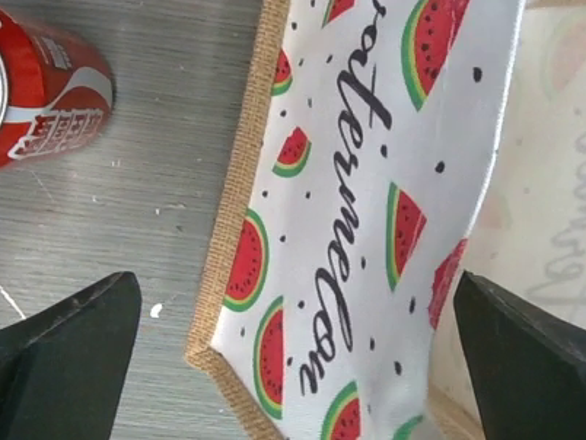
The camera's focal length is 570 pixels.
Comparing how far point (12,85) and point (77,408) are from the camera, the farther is point (12,85).
